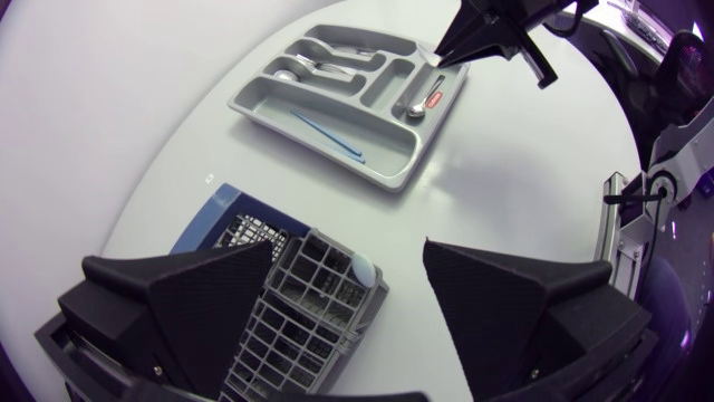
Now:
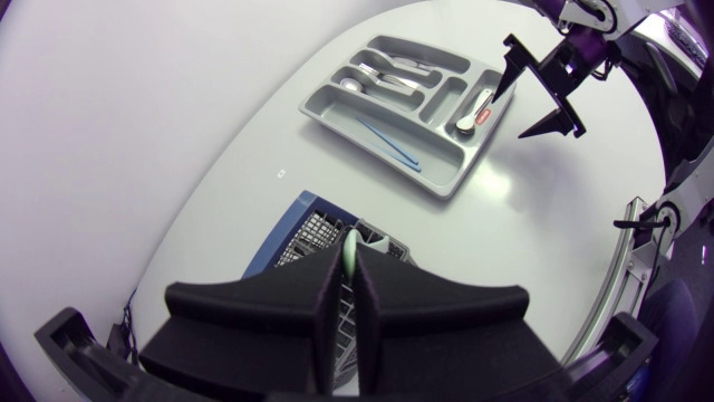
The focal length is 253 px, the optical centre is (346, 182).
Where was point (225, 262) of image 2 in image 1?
hidden
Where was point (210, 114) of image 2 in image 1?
[139, 118]
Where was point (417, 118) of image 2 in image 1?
[359, 103]
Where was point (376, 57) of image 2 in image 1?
[314, 47]
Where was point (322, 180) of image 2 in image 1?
[255, 181]
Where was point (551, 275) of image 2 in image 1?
hidden
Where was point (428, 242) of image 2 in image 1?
[382, 245]
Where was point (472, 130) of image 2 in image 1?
[422, 113]
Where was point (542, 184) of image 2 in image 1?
[508, 168]
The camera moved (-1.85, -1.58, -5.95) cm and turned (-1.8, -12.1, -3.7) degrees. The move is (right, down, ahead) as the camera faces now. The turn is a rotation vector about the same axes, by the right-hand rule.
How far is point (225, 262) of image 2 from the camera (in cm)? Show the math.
Match in image 1: hidden, so can't triangulate
Depth by eye ≈ 48.1 cm
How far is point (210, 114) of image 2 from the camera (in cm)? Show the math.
Match in image 1: (139, 118)
Lens distortion: too large to triangulate
Depth by eye ≈ 60.3 cm
